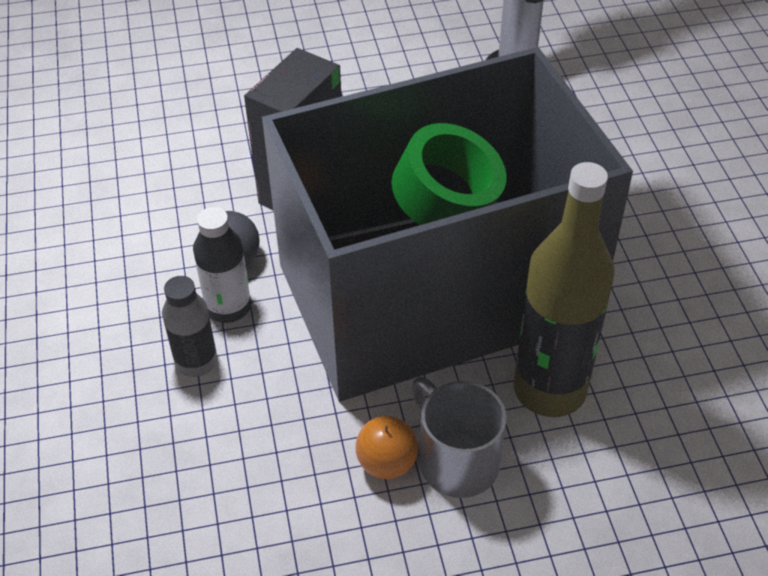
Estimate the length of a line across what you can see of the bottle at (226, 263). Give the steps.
Actual size ≈ 4.9 cm
Edges: (196, 268), (244, 261)
Size in pixels = sqrt((244 - 196)^2 + (268 - 261)^2) = 49 px
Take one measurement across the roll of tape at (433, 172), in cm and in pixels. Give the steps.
Actual size ≈ 11.1 cm
Edges: (392, 184), (497, 154)
Size in pixels = sqrt((497 - 392)^2 + (184 - 154)^2) = 109 px
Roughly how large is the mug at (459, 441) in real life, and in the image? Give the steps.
Actual size ≈ 11.1 cm
Edges: (459, 381), (459, 497)
Size in pixels = 497 - 381 = 116 px
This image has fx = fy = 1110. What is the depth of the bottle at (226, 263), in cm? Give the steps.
Distance = focal length * actual size / size in pixels = 1110 * 4.9 / 49 = 111.0 cm
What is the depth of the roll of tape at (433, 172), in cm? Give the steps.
Distance = focal length * actual size / size in pixels = 1110 * 11.1 / 109 = 113.0 cm
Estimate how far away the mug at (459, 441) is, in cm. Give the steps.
Distance = focal length * actual size / size in pixels = 1110 * 11.1 / 116 = 106.2 cm
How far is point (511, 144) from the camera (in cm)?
123.6
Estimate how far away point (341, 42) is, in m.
1.516
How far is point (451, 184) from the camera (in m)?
1.248
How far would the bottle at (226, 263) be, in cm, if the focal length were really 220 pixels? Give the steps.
Distance = focal length * actual size / size in pixels = 220 * 4.9 / 49 = 22.0 cm
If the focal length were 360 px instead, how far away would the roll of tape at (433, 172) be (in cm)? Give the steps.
Distance = focal length * actual size / size in pixels = 360 * 11.1 / 109 = 36.7 cm
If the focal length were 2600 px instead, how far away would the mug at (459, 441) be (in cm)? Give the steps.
Distance = focal length * actual size / size in pixels = 2600 * 11.1 / 116 = 248.8 cm
